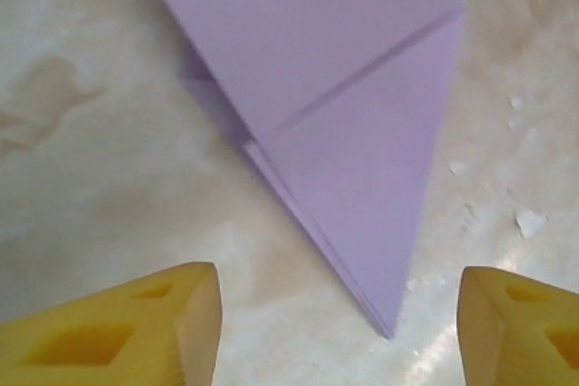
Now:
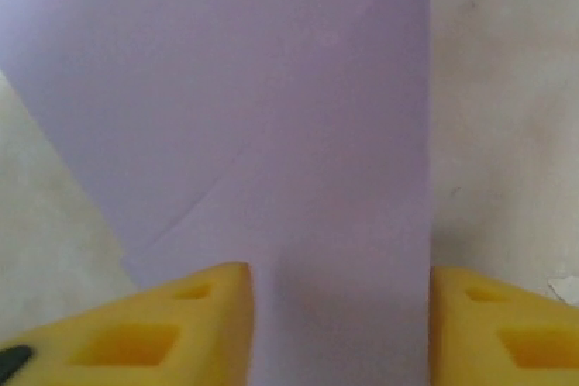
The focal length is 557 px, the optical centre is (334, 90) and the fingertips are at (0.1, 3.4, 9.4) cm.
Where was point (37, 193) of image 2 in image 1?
[167, 106]
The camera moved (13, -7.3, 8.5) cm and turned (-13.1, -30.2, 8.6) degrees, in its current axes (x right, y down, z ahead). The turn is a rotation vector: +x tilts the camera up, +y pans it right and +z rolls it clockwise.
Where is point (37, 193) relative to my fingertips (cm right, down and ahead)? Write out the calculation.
Same point in image 1: (167, 106)
Lens distortion: small
Corrected for the turn = (167, 106) rotated by (13.1, 30.2, -8.6) degrees = (462, -22)
Shift in x = 462 − 37 = 425 px
Pixels from centre = 462 − 334 = 128 px
Depth = (focal length × move right − pixels from centre × move ahead) ÷ shift = (557 × 13 − 128 × 8.5) ÷ 425 = (7241 − 1088) ÷ 425 = 6153 ÷ 425 = 14.5 cm
Right of the camera = (x − centre x) × depth ÷ focal length = (37 − 334) × 14.5 ÷ 557 = -7.7 cm
Down from the camera = (y − centre y) × depth ÷ focal length = (193 − 90) × 14.5 ÷ 557 = 2.7 cm
From the fingertips = (right, down, depth) − fingertips = (-7.7, 2.7, 14.5) − (0.1, 3.4, 9.4) = (-7.8, -0.7, 5.1) cm
Between the fingers? no
